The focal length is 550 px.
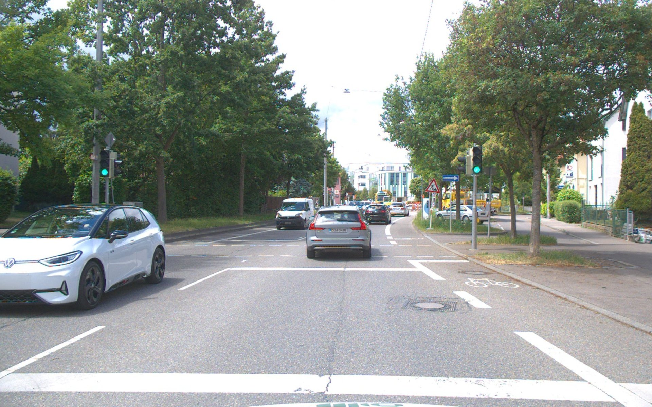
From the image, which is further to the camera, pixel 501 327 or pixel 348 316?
pixel 348 316

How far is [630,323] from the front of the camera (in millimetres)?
7330

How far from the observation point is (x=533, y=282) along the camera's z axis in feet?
35.3

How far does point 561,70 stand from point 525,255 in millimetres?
4897

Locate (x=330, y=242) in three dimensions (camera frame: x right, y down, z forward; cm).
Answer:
(-3, 108, 1472)

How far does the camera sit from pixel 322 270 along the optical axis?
12.7 meters

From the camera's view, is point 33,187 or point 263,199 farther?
point 263,199

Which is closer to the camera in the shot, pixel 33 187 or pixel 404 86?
pixel 404 86

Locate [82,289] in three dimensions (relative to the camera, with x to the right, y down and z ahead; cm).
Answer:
(-372, 128, 821)

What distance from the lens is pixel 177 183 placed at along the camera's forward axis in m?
38.0

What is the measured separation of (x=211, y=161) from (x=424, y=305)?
3117cm

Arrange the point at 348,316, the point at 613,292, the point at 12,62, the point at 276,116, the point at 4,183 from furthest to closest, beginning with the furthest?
the point at 276,116
the point at 4,183
the point at 12,62
the point at 613,292
the point at 348,316

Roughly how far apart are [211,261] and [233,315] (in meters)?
7.83

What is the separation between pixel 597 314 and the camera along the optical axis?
25.8 feet

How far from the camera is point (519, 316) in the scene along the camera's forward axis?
24.9 ft

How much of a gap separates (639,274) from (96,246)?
11.1 metres

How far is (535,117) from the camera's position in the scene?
16.0m

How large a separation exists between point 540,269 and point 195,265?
28.0ft

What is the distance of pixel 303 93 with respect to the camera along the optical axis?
1568 inches

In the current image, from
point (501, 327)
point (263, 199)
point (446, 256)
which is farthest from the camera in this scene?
point (263, 199)

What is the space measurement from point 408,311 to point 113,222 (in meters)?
6.84

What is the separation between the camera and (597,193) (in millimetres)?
51169

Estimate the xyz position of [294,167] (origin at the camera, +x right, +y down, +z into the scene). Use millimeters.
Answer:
(-3195, -2797, 48262)
